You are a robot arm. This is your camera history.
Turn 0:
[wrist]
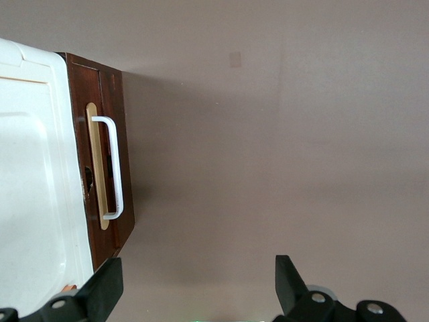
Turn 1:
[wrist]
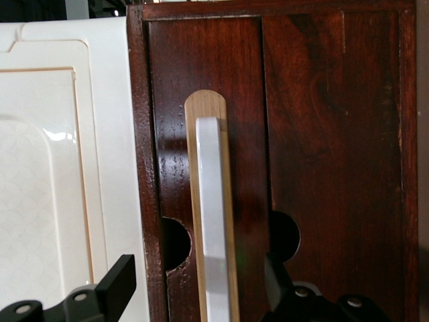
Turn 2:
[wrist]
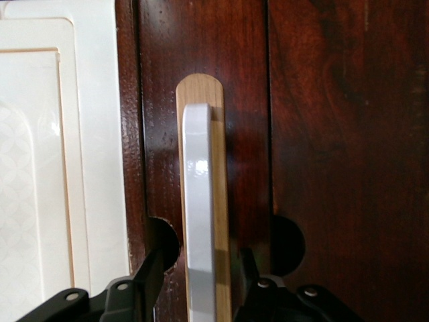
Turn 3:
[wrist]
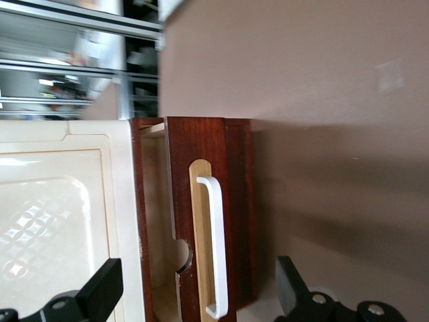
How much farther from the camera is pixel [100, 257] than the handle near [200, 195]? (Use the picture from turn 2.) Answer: Just about 0.04 m.
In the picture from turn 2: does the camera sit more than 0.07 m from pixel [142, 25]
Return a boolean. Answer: True
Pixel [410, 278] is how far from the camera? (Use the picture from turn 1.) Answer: Around 0.20 m.
